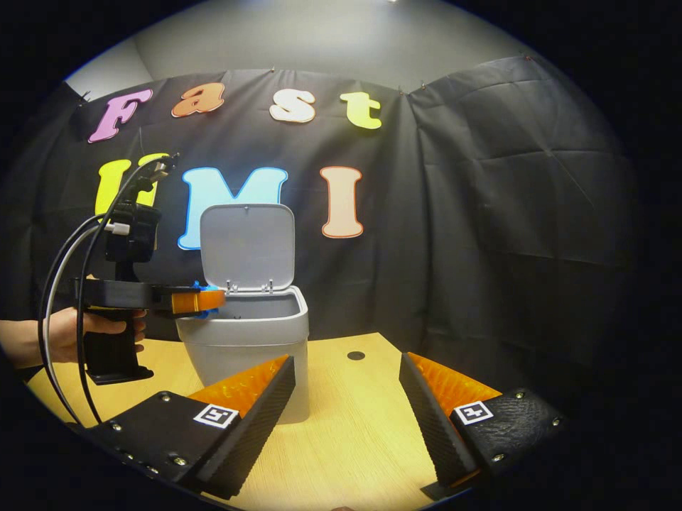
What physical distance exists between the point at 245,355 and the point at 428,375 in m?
0.263

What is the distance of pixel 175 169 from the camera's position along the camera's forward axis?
0.574 m

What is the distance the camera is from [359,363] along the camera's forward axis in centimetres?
62.4

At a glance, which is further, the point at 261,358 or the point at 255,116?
the point at 255,116

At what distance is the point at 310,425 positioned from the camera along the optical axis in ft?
1.099

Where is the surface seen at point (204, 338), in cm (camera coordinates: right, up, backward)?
(-19.2, -12.8, -25.4)

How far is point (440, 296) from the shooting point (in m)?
0.889

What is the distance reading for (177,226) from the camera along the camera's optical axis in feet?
1.960

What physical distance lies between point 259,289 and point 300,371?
0.235 m

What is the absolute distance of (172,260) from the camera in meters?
0.596

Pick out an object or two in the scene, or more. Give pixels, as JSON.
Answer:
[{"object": "table", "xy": [354, 440]}]

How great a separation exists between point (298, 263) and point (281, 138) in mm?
533

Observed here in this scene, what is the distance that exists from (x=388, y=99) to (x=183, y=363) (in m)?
1.522

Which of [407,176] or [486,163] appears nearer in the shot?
[486,163]

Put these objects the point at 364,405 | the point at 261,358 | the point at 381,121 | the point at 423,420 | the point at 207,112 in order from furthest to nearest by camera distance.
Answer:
1. the point at 381,121
2. the point at 207,112
3. the point at 364,405
4. the point at 261,358
5. the point at 423,420

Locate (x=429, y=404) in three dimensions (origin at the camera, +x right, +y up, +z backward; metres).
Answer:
(0.041, -0.079, -0.079)

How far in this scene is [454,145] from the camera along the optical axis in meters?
0.788

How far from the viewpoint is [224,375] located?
26.9 centimetres
